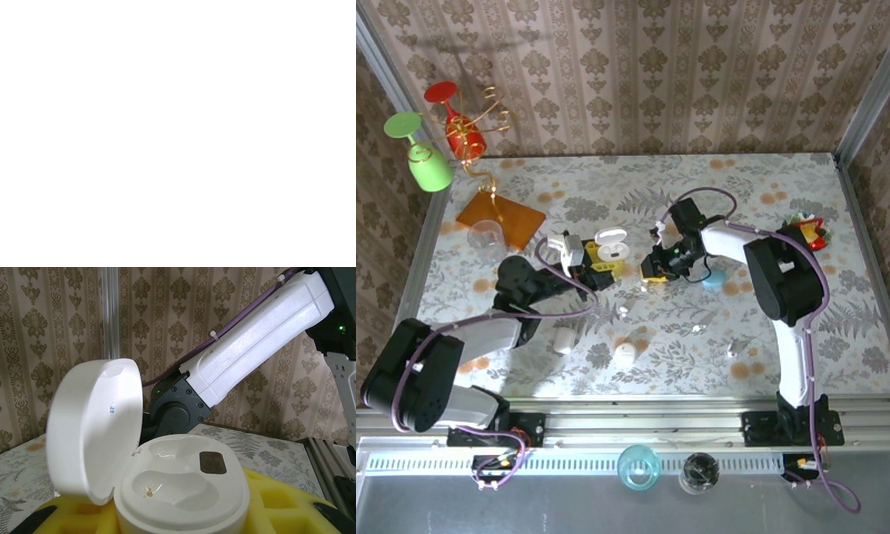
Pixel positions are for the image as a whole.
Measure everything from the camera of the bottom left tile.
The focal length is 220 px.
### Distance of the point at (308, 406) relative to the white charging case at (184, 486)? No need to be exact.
Roughly 72 centimeters.

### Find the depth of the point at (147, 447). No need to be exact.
It's roughly 8 centimeters from the lens.

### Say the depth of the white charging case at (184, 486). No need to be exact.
6 centimeters or so.

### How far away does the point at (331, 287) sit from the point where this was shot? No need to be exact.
About 22 centimeters from the camera.

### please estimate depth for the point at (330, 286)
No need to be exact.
I'd say 22 centimeters.

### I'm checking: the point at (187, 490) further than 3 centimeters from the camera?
Yes

